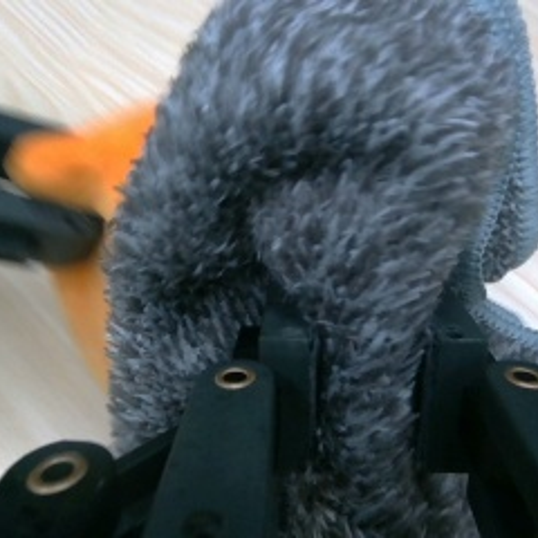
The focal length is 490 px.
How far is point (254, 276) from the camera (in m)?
0.09
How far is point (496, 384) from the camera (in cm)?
6.9
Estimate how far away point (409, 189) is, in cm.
6.9
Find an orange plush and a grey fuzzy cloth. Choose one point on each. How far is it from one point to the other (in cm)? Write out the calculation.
Orange plush: at (70, 167), depth ≈ 12.5 cm
Grey fuzzy cloth: at (337, 173), depth ≈ 7.2 cm
Offset across the image ≈ 6.7 cm
Depth offset = 12.5 − 7.2 = 5.3 cm
Total distance = √(offset across the image² + depth offset²) = √(6.7² + 5.3²) = 8.5 cm
